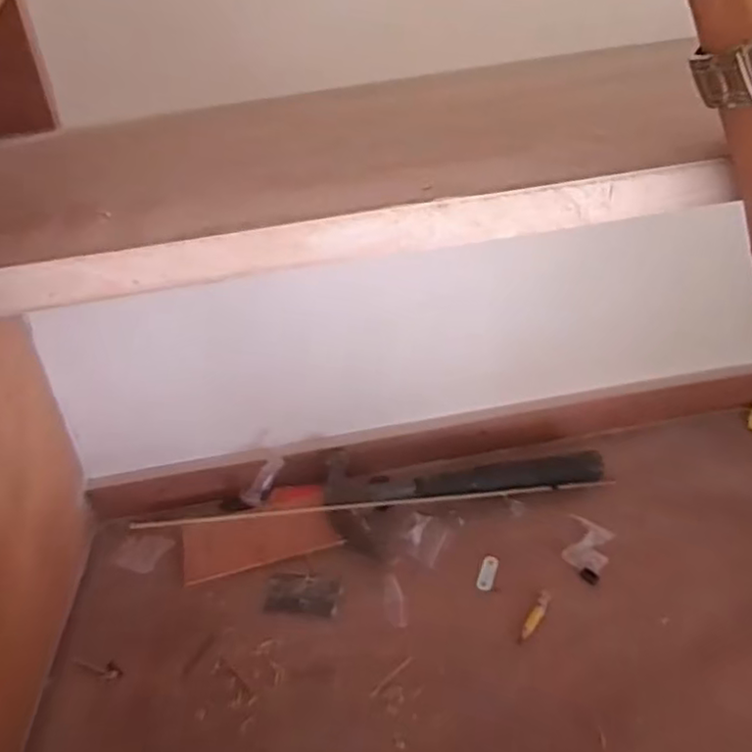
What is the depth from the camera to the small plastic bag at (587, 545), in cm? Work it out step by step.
Opposite edges: (595, 523), (579, 576)
Actual size parallel to the image plane ~ 5.0 cm
Size in pixels = sqrt((595 - 579)**2 + (576 - 523)**2) = 55 px
Focal length ~ 650 px
Depth = focal length * actual size / size in pixels = 650 * 5.0 / 55 = 59.1 cm
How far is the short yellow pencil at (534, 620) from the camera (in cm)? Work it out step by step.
Opposite edges: (549, 594), (520, 641)
Actual size parallel to the image plane ~ 4.5 cm
Size in pixels = sqrt((549 - 520)**2 + (641 - 594)**2) = 55 px
Depth = focal length * actual size / size in pixels = 650 * 4.5 / 55 = 53.2 cm
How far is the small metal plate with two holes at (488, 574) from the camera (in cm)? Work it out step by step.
Opposite edges: (492, 556), (482, 592)
Actual size parallel to the image plane ~ 3.4 cm
Size in pixels = sqrt((492 - 482)**2 + (592 - 556)**2) = 37 px
Depth = focal length * actual size / size in pixels = 650 * 3.4 / 37 = 59.7 cm
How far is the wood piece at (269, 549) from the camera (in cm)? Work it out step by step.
Opposite edges: (182, 559), (339, 537)
Actual size parallel to the image plane ~ 15.6 cm
Size in pixels = sqrt((339 - 182)**2 + (559 - 537)**2) = 159 px
Depth = focal length * actual size / size in pixels = 650 * 15.6 / 159 = 63.8 cm
